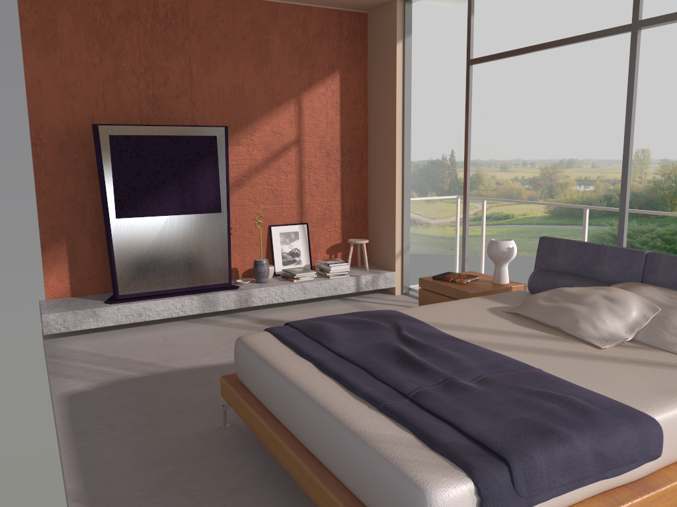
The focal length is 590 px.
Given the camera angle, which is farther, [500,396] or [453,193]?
[453,193]

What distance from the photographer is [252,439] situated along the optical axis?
326cm

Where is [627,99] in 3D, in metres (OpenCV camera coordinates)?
(1.98, -1.06, 4.02)

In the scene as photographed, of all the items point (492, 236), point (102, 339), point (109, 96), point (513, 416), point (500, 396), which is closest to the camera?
point (513, 416)

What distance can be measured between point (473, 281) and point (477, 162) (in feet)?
61.5

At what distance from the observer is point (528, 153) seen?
22.1 meters

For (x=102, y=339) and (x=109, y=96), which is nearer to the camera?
(x=102, y=339)

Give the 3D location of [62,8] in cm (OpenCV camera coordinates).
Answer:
(-243, -216, 516)

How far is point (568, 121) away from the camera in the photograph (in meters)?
21.7

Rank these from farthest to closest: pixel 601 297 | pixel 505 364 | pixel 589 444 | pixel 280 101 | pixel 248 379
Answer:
pixel 280 101, pixel 601 297, pixel 248 379, pixel 505 364, pixel 589 444

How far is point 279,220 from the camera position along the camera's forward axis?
21.1 feet

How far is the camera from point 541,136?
71.9 ft

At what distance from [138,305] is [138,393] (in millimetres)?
1496

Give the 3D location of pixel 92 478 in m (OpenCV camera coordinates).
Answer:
(-1.20, 1.11, 2.88)

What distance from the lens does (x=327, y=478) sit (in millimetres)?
2290

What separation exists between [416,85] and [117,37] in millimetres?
18354

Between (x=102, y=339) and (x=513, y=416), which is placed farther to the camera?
(x=102, y=339)

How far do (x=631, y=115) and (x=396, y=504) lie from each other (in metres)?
3.30

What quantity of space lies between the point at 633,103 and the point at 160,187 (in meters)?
3.90

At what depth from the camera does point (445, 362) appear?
2.72m

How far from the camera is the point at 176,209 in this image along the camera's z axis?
17.8ft

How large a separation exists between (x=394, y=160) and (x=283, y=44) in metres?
1.69

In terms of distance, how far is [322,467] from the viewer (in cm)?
237
